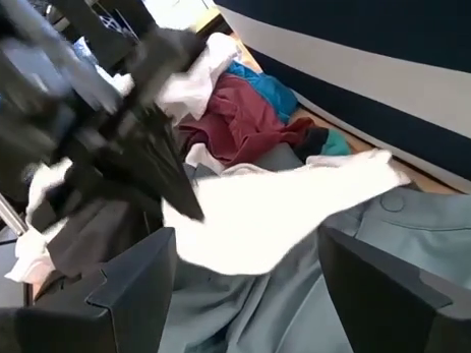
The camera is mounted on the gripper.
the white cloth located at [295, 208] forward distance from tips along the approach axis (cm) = 16.4
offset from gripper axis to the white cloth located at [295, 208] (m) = right 0.056, down 0.063
